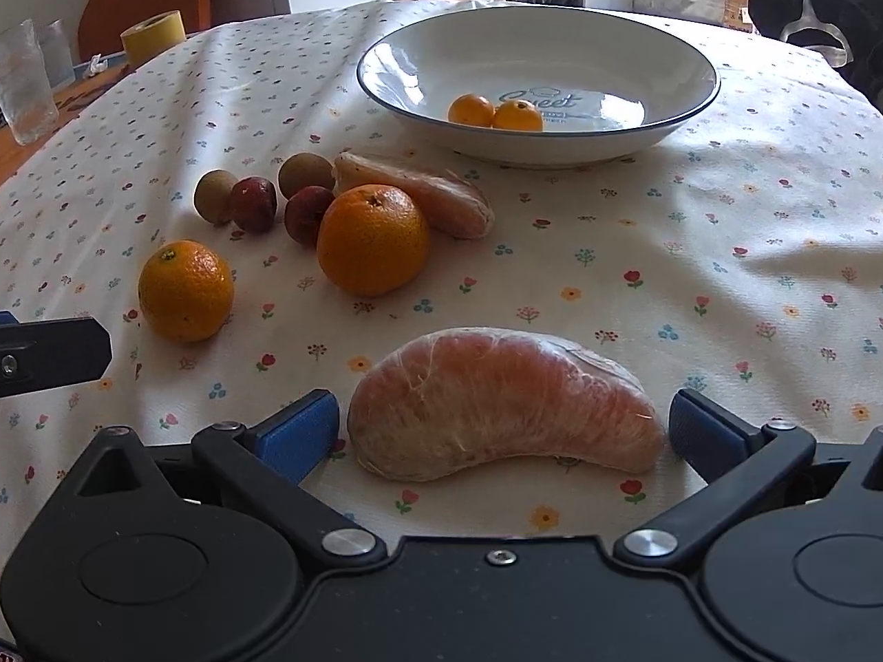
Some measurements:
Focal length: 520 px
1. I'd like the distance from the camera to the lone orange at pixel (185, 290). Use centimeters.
Around 16.0 centimeters.
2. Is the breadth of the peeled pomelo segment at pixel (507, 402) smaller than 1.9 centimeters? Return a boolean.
False
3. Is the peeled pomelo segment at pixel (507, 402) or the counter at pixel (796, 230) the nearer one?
The peeled pomelo segment.
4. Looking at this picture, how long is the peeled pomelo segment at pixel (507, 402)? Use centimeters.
Around 8.8 centimeters.
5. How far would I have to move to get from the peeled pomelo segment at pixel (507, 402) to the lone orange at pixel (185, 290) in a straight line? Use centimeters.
Around 12.0 centimeters.
